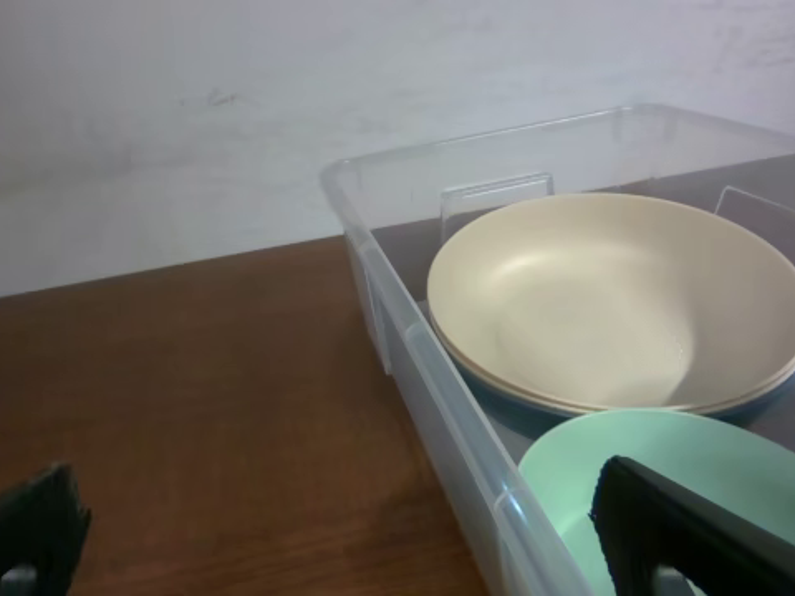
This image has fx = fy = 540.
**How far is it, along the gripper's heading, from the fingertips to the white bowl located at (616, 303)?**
25.9 centimeters in the pointing direction.

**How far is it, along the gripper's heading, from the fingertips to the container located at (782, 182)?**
25.4 centimeters in the pointing direction.

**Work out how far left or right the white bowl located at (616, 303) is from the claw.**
Roughly 18.8 centimeters to the right.

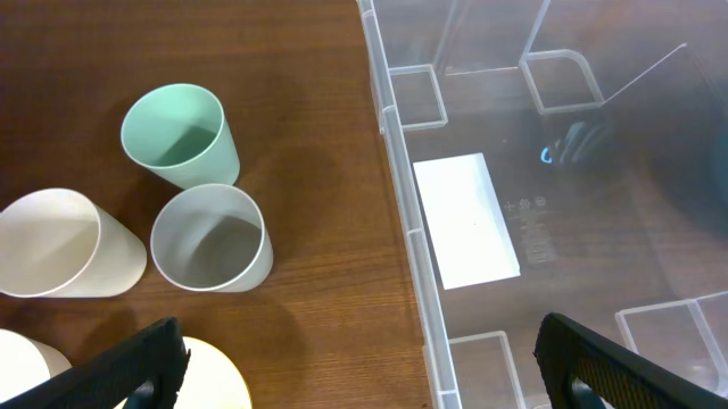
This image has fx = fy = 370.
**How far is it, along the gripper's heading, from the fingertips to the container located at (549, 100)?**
33.5 centimeters in the pointing direction.

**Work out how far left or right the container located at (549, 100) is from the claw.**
Roughly 19.9 centimeters to the right.

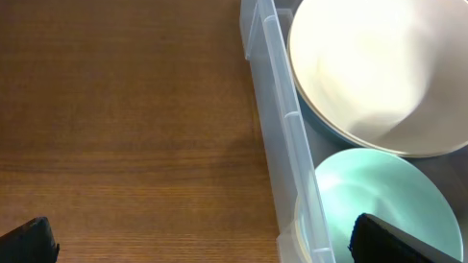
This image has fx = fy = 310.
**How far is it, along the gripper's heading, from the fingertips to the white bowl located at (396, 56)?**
27.6 centimeters in the pointing direction.

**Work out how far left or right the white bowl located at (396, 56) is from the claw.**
Roughly 21.4 centimeters to the right.

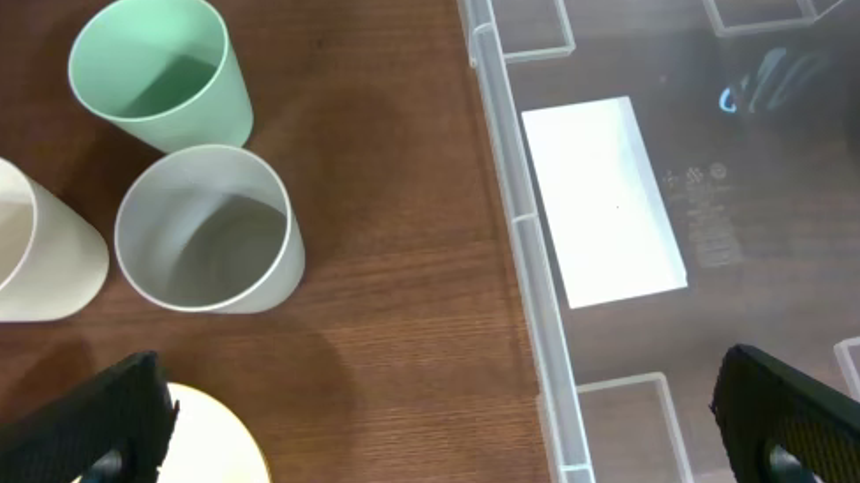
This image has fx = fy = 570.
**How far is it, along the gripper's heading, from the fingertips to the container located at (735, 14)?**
33.6 centimeters in the pointing direction.

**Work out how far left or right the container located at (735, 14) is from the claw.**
Roughly 20.0 centimeters to the right.

